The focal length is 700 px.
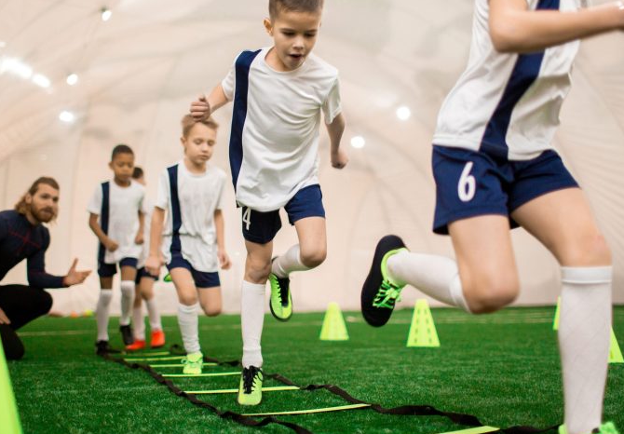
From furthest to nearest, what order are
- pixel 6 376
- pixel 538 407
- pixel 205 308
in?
pixel 205 308 > pixel 538 407 > pixel 6 376

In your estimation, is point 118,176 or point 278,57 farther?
point 118,176

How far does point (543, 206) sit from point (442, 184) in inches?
12.2

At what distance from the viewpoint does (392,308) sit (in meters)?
3.02

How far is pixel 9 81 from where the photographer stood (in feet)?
28.9

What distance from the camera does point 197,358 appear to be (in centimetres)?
451

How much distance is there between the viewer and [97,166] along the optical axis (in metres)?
14.1

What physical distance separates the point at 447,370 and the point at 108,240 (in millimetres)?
3341

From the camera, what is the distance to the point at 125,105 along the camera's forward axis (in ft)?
45.4

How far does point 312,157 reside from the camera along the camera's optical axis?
11.4 ft

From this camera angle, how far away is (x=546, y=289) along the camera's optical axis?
573 inches

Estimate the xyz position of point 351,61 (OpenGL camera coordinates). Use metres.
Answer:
(0.75, 2.98, -13.25)

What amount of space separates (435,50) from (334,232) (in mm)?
5289

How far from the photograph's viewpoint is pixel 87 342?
7003 mm

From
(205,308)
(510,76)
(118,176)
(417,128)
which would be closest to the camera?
(510,76)

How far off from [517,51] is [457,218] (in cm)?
52

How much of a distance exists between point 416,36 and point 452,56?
70 centimetres

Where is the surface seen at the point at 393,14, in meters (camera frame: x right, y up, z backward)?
(1.35, 3.36, -11.50)

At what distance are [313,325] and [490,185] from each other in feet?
26.1

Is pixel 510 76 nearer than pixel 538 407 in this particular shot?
Yes

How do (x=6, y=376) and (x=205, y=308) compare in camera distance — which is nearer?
(x=6, y=376)

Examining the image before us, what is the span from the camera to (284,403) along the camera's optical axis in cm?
310

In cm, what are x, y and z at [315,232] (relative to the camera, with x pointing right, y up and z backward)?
(1, -7, -326)
